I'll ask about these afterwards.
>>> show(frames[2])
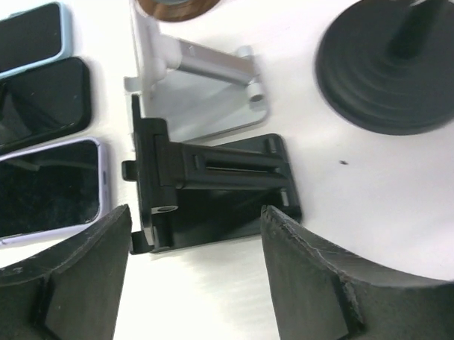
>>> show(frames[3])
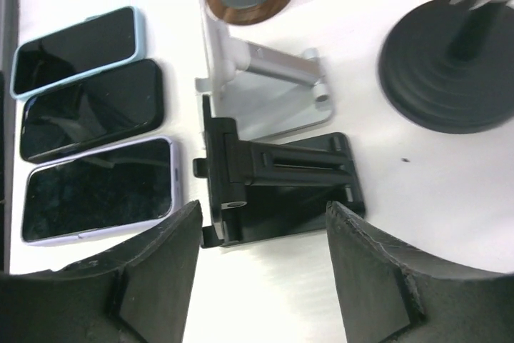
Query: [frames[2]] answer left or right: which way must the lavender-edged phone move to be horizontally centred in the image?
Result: right
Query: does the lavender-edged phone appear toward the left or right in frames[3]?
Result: left
